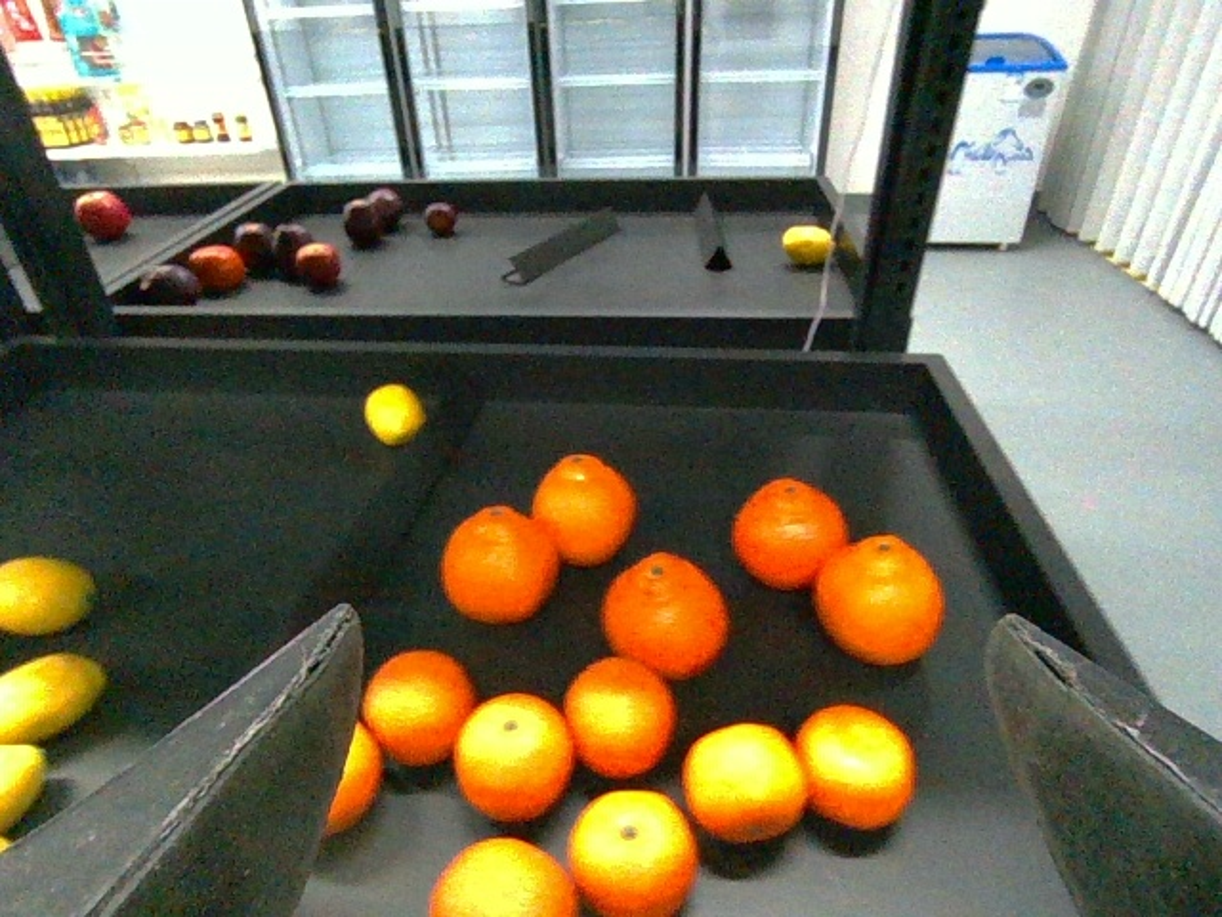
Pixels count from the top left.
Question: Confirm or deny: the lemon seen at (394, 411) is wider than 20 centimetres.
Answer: no

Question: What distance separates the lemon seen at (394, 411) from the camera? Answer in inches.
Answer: Close to 34.6 inches.

